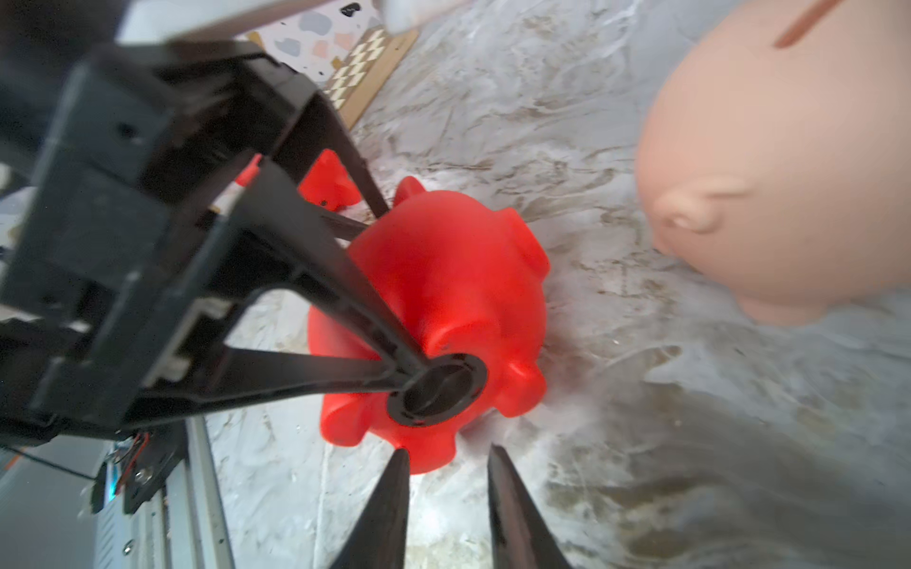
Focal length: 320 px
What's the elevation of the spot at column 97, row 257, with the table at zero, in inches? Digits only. 6.4
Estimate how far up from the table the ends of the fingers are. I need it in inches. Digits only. 3.1
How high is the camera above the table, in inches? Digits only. 6.9
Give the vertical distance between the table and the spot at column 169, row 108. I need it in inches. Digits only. 6.7
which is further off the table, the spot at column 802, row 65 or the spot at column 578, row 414 spot at column 802, row 65
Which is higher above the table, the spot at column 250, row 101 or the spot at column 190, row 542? spot at column 250, row 101
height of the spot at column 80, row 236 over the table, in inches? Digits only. 6.6
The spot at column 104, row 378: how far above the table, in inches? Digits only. 6.0
